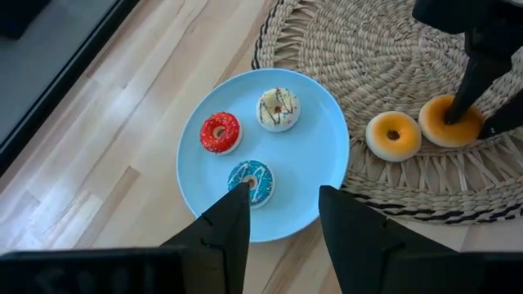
Q: Would the light-blue plate seen at 301,181 remain out ahead of the end effector after it moves 90 mm forward?
A: Yes
Q: Distance of the red donut seen at 220,133 from the gripper fingertips? Reply in plain English.
A: About 211 mm.
